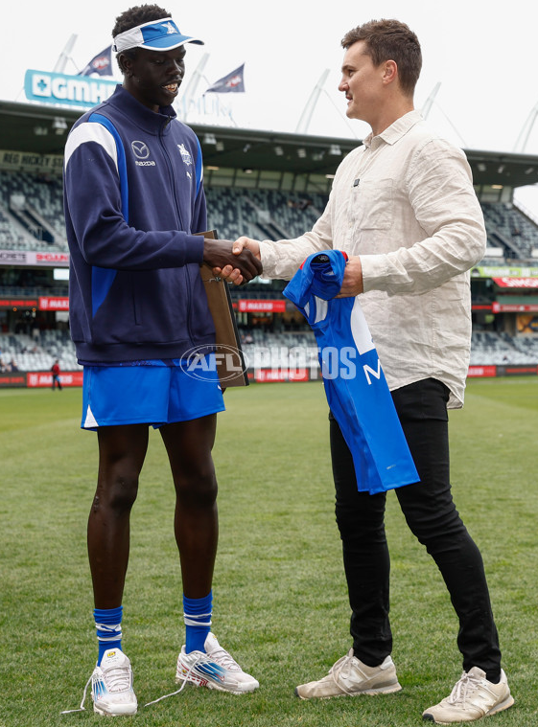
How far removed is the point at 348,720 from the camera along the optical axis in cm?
238

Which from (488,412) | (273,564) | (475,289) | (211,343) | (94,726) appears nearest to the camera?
(94,726)

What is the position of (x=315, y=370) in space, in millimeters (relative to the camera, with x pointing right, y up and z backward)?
(2186, -319, -38186)

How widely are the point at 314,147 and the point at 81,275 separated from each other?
132ft

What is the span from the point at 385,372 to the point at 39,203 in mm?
40430

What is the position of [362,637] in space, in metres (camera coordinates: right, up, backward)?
(0.32, -0.94, -2.75)

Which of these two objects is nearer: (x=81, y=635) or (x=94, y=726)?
(x=94, y=726)

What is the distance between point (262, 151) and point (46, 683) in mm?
40500

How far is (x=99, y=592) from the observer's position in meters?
2.61

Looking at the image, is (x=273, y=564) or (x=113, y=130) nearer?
(x=113, y=130)

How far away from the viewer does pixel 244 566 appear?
4461 millimetres

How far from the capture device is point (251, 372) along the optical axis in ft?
118

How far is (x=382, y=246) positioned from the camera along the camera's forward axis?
8.55 ft

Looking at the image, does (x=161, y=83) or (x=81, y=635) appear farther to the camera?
(x=81, y=635)

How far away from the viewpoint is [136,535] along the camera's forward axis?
539cm

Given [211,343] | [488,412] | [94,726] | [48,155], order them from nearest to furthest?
[94,726] → [211,343] → [488,412] → [48,155]

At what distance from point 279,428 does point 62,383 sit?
21976 mm

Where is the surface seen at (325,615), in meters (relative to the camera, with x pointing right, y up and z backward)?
(0.25, -1.11, -3.53)

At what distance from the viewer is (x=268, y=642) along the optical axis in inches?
125

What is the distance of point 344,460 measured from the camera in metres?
2.69

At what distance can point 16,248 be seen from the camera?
36382 millimetres

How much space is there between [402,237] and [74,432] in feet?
37.3

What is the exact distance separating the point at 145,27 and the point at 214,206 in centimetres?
4218
